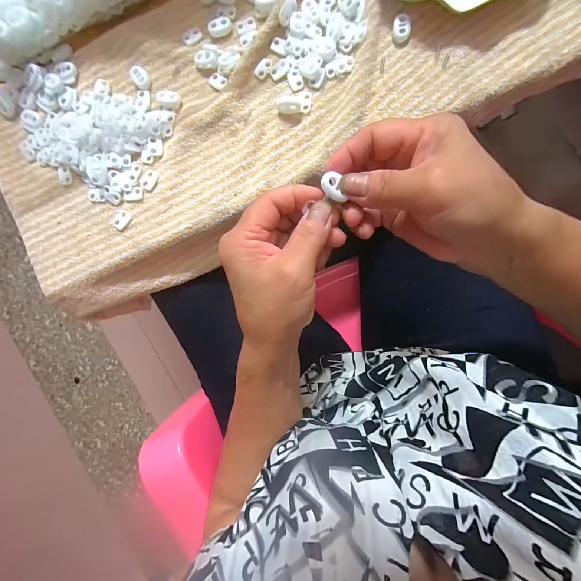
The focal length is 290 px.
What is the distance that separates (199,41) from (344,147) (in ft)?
0.691

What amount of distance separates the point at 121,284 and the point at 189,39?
0.247 metres

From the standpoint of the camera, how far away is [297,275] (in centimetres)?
17.1

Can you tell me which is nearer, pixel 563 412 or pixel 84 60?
pixel 563 412

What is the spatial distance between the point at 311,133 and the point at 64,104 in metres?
0.244

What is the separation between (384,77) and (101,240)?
30.8cm

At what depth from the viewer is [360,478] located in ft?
0.584

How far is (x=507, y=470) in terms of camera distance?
0.150 meters

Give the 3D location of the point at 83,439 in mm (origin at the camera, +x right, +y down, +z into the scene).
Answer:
(-585, 421, 812)

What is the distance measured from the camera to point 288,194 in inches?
7.42

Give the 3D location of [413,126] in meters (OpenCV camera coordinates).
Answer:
(0.073, -0.098, 0.171)

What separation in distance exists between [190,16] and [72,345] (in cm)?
89.3

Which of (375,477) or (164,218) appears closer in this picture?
(375,477)

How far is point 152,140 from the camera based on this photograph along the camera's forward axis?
0.897ft

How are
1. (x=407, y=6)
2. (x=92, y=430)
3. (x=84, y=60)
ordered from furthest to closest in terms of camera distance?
(x=92, y=430) > (x=84, y=60) > (x=407, y=6)

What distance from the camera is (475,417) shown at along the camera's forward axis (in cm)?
17.1

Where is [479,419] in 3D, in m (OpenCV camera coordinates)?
(0.112, 0.076, 0.170)

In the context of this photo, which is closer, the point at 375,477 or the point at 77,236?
the point at 375,477

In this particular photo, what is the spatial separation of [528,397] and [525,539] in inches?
3.19

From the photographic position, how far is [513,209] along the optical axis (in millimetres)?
154

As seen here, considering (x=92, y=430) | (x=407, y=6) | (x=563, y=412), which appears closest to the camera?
(x=563, y=412)

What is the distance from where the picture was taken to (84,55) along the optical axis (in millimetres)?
287

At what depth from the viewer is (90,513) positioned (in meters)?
1.643
